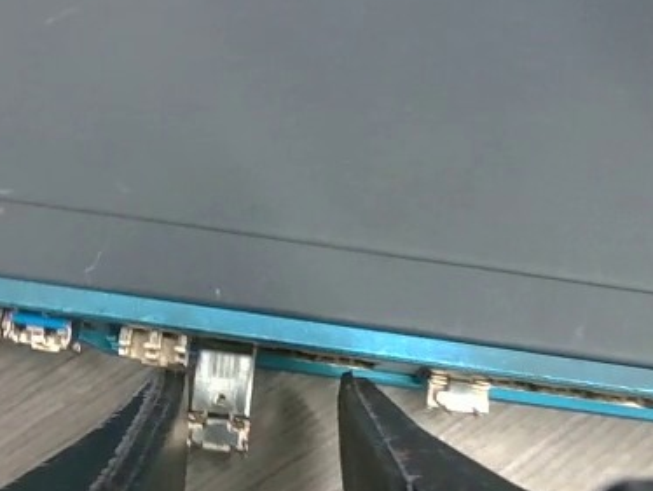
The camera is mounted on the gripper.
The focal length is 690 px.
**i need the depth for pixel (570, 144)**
6.2 in

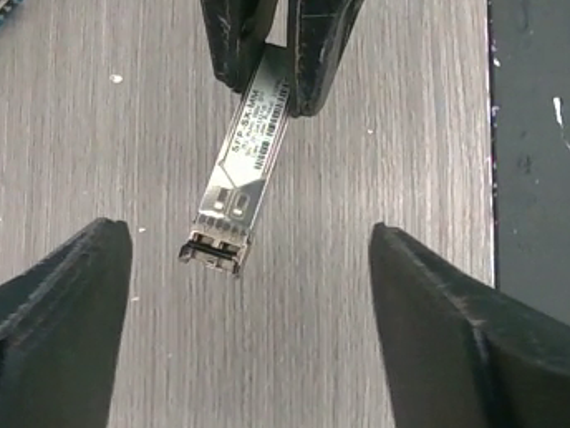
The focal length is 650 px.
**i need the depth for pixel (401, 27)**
12.7 in

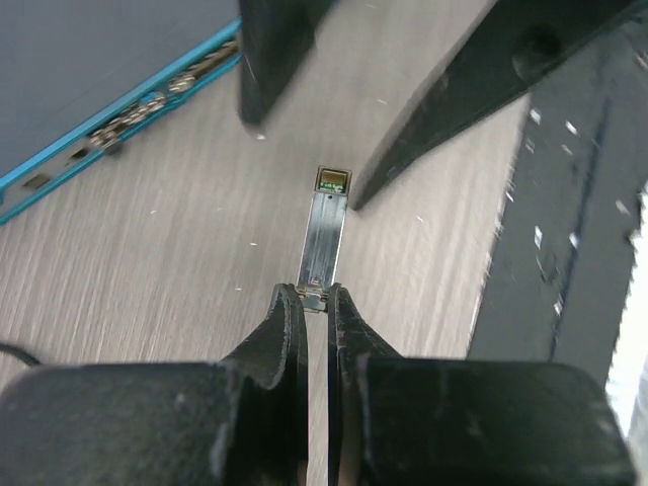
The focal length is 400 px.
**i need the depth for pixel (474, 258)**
11.6 in

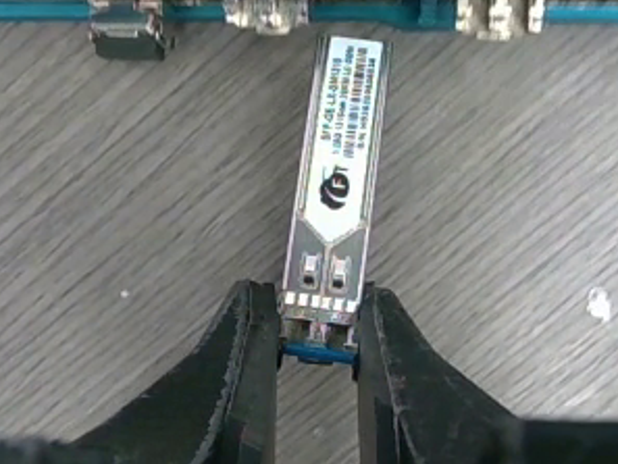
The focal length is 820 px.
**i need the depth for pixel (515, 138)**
6.4 in

